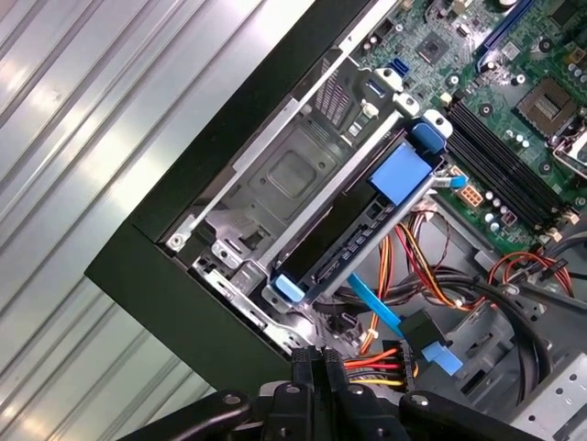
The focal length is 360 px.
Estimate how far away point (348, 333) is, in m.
0.30
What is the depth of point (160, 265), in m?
0.17
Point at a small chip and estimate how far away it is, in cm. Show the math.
Location: (433, 48)
Edges: (423, 58), (441, 39)
Apparent size = sqrt((441 - 423)^2 + (58 - 39)^2) = 26 px
True size ≈ 2.3 cm
Distance = focal length * true size / apparent size = 360 * 2.3 / 26 = 31.8 cm
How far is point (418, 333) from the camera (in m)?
0.15
